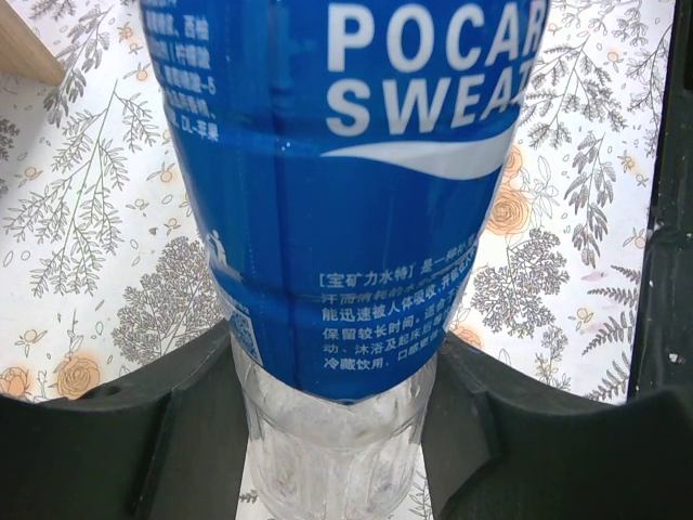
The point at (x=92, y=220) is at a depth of 29.4 cm.
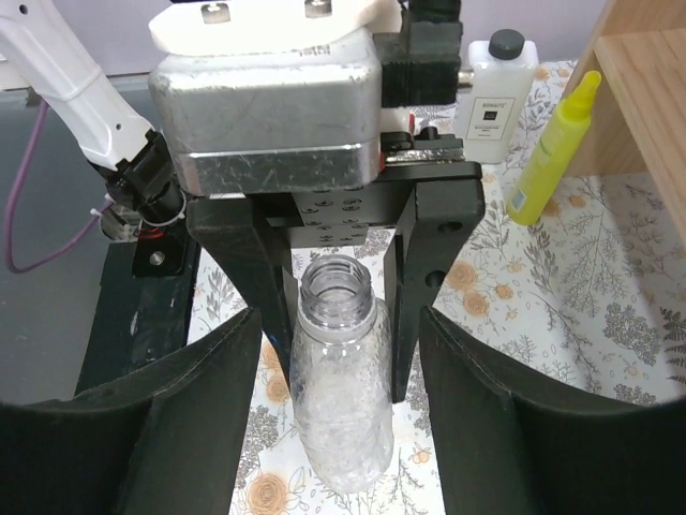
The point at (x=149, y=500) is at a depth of 6.9 cm.
